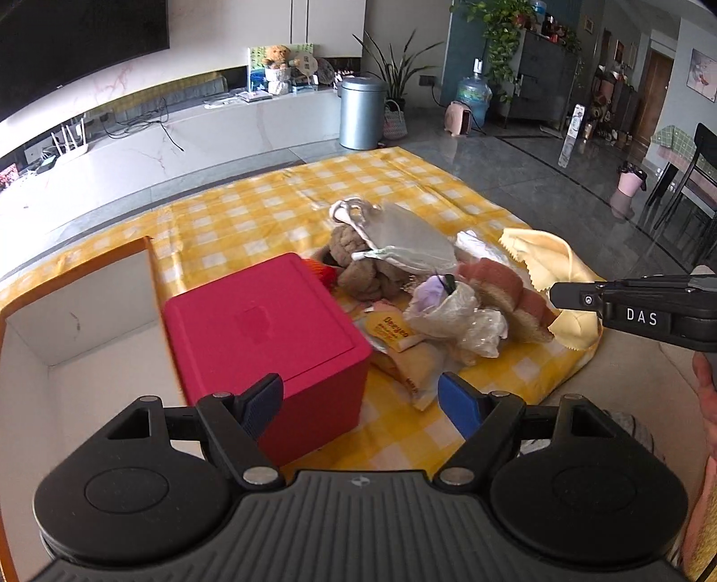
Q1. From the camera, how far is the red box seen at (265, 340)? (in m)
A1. 0.205

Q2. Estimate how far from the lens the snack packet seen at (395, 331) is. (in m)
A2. 0.319

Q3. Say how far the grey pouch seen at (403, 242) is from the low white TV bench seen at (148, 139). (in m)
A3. 1.523

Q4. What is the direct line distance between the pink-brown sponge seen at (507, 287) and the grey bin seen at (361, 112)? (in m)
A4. 1.592

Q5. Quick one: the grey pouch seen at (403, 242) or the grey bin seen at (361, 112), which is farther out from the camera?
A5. grey bin

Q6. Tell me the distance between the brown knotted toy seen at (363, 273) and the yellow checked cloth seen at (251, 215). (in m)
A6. 0.245

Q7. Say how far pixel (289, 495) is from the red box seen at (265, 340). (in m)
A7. 0.157

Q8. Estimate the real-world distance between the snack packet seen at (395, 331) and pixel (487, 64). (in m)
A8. 2.860

